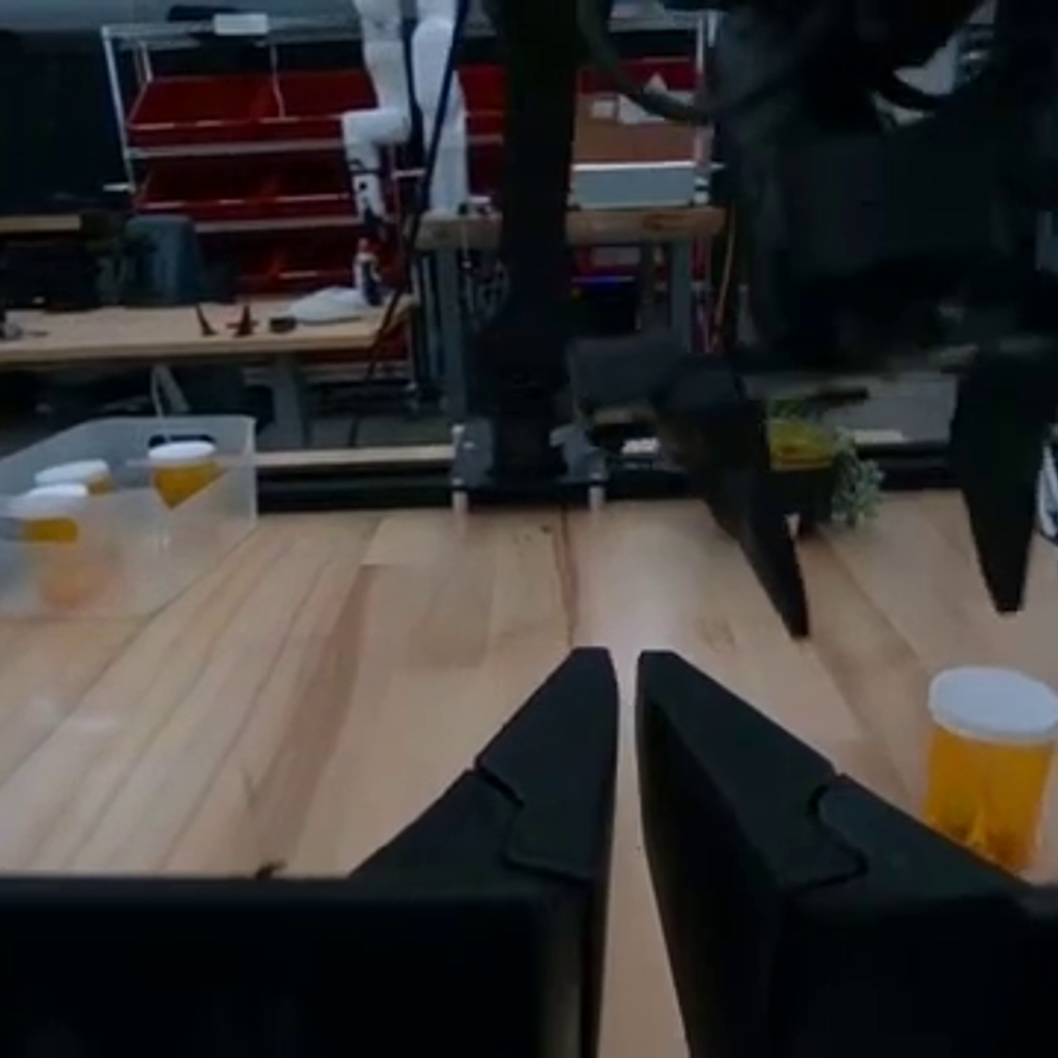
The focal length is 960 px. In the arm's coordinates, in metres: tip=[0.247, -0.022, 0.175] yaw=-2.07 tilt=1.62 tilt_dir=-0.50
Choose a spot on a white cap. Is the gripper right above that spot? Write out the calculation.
White cap: at (1000, 706)
Going straight down, the gripper lands: below the image
Offset right in the image ~ 0.144 m
Offset up in the image ~ 0.205 m
Image right, in the arm's axes = (cos(yaw), sin(yaw)) = (cos(-2.07), sin(-2.07)) = (-0.479, -0.878)
Image up, in the arm's axes = (-sin(yaw), cos(yaw)) = (0.878, -0.479)
Move = offset right * image right + offset up * image up = 0.144 * (-0.479, -0.878) + 0.205 * (0.878, -0.479) = (0.111, -0.225) m
Goal = tip + move = (0.247, -0.022) + (0.111, -0.225) = (0.358, -0.247) m
Distance to move = sqrt(0.111**2 + (-0.225)**2) = 0.251 m
Lined up (within 0.02 m)? 0.251 >= 0.02, so no
